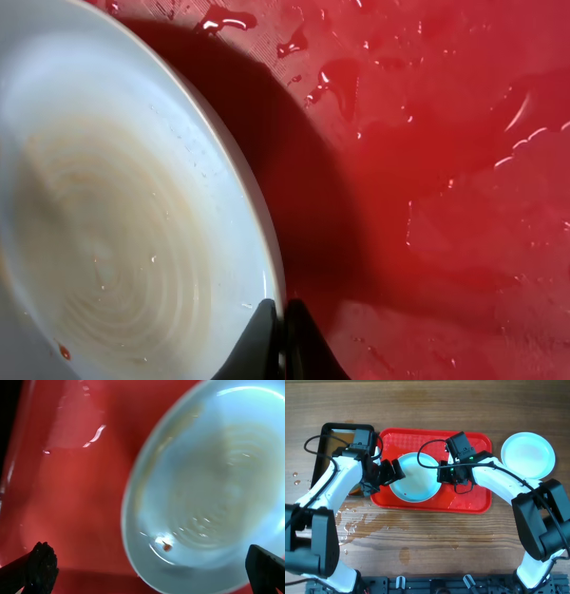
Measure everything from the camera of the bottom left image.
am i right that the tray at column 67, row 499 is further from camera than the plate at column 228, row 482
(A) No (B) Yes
A
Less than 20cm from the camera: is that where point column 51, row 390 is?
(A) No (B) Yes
B
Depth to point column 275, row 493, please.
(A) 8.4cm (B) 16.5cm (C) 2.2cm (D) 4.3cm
B
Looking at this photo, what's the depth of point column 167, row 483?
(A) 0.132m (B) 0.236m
A
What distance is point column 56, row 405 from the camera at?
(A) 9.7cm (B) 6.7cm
A
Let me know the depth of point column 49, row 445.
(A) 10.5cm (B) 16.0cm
A
